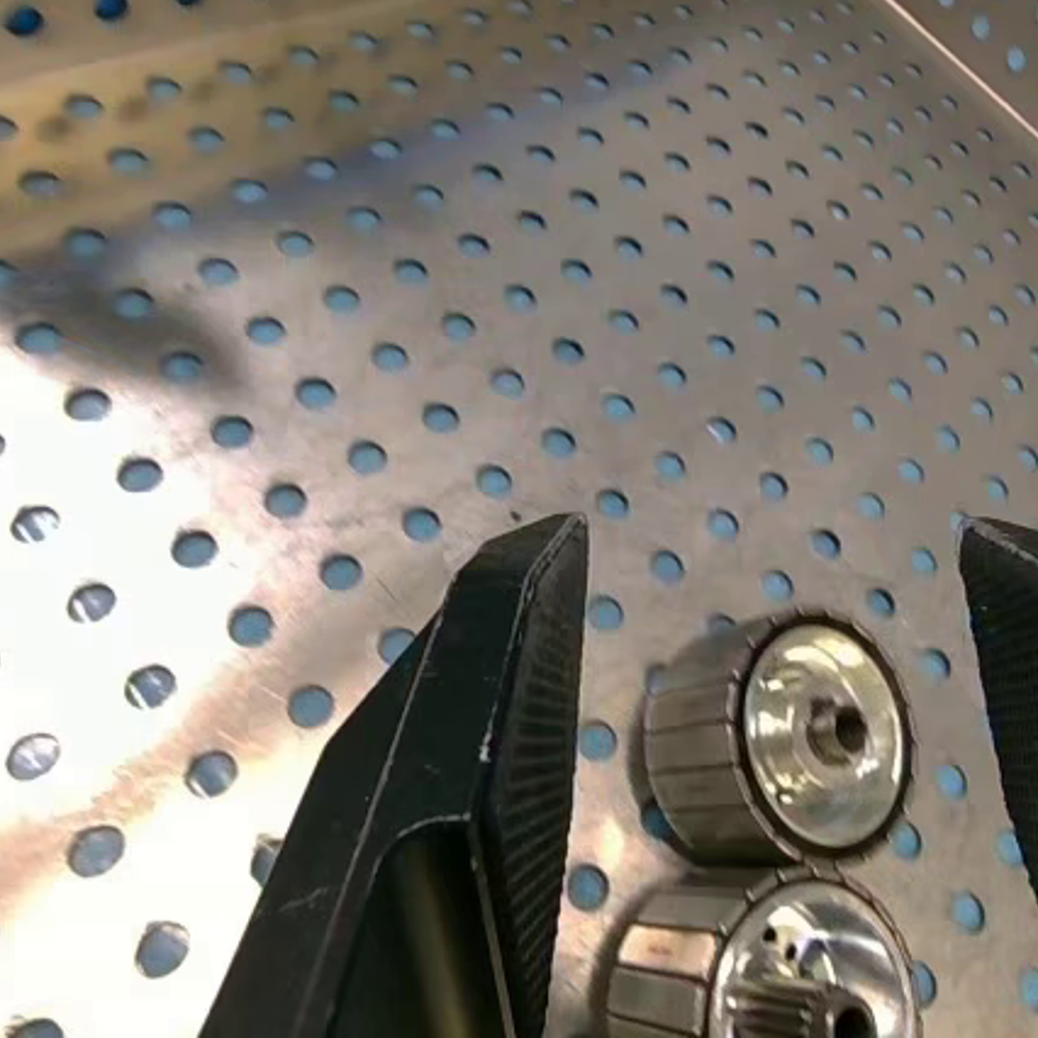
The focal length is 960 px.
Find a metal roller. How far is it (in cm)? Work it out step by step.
Pixel: (778, 727)
Edges: (648, 750), (907, 725)
Size in the image = sqrt((907 - 648)^2 + (750 - 725)^2) = 260 px
Physical size ≈ 3.9 cm
Depth = focal length * physical size / size in the image = 960 * 3.9 / 260 = 14.4 cm
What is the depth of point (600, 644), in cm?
15.7
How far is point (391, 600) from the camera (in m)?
0.15
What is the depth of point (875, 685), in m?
0.14
